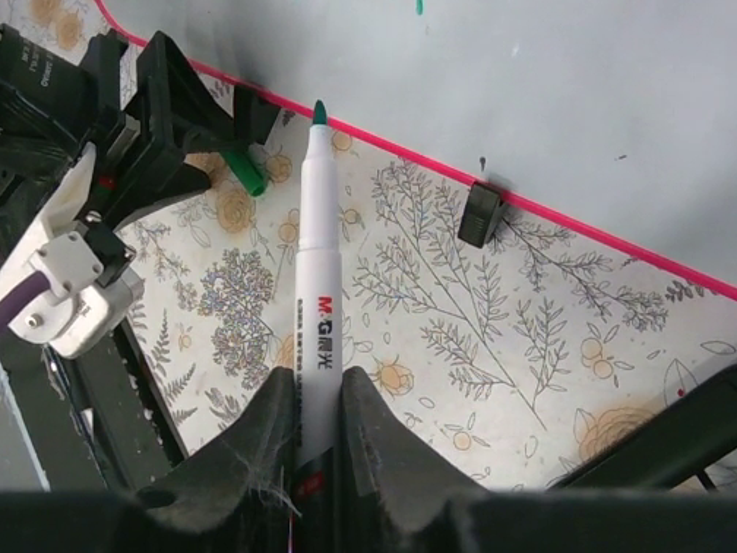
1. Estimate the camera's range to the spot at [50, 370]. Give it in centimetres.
45.4 centimetres.
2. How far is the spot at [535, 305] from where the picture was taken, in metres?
Roughly 0.305 metres.
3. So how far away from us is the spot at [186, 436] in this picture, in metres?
Somewhere near 0.398 metres.
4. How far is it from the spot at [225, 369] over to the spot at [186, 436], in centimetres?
I get 5.6 centimetres.
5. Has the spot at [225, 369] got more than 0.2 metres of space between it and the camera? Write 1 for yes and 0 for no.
1
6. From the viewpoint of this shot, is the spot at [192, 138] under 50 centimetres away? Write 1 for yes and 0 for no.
1
